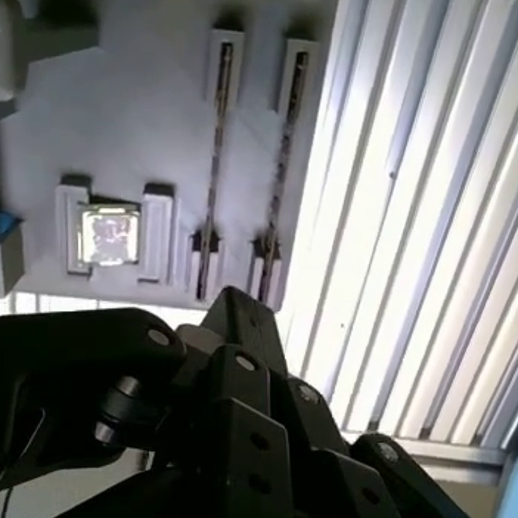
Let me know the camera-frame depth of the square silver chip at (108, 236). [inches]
That's 13.2 in.
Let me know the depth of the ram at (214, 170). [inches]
That's 12.7 in.
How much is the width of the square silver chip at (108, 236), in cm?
Probably around 3.5 cm.
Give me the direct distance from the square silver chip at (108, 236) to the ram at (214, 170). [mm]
Roughly 71 mm.
